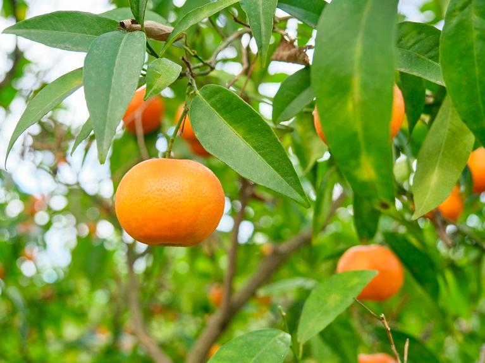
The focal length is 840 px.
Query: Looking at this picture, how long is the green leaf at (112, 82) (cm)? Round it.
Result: Looks like 7 cm.
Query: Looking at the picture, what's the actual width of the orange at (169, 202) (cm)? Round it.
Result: The orange at (169, 202): about 6 cm.
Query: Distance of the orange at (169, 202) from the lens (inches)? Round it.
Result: Roughly 19 in from the viewpoint.
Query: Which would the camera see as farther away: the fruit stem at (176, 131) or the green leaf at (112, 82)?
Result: The fruit stem is deeper.
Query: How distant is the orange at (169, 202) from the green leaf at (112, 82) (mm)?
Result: About 97 mm apart.
